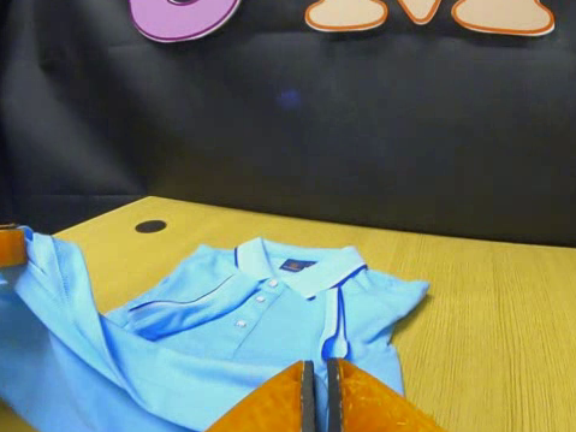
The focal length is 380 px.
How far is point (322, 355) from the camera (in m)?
0.300
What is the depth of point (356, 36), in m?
0.514
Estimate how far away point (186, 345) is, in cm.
31.2
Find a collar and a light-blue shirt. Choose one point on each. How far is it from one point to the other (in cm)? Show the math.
Collar: at (338, 261), depth ≈ 49.2 cm
Light-blue shirt: at (301, 301), depth ≈ 39.9 cm
Difference across the image ≈ 5.5 cm
Depth difference = 49.2 - 39.9 = 9.3 cm
Total distance = sqrt(difference across the image^2 + depth difference^2) = sqrt(5.5^2 + 9.3^2) = 10.8 cm
